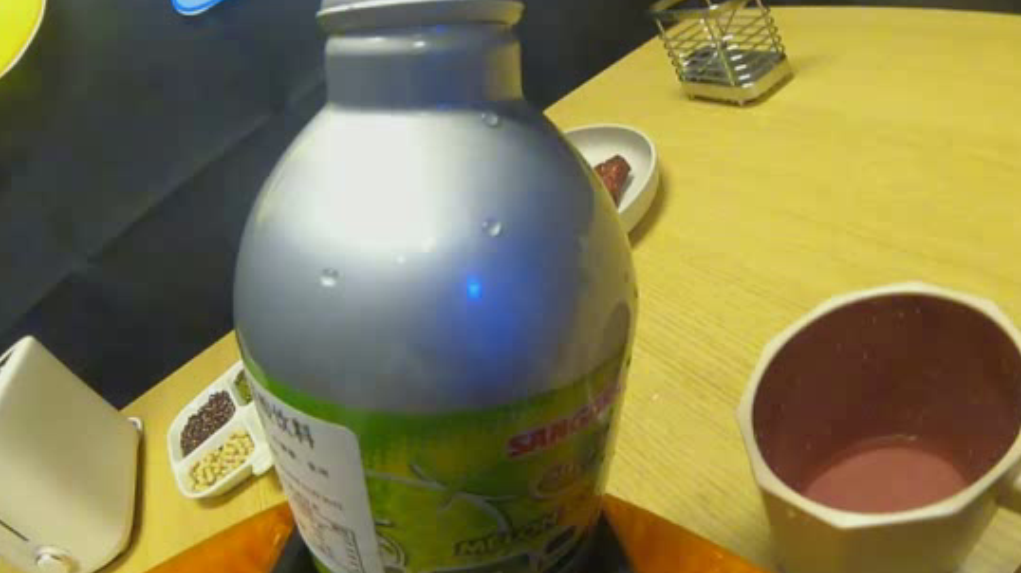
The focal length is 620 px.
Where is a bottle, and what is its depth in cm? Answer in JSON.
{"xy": [431, 262], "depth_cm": 7.5}
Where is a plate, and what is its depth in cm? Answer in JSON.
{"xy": [600, 139], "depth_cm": 51.2}
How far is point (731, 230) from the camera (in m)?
0.36
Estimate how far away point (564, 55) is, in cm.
80.5
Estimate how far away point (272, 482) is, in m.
0.37
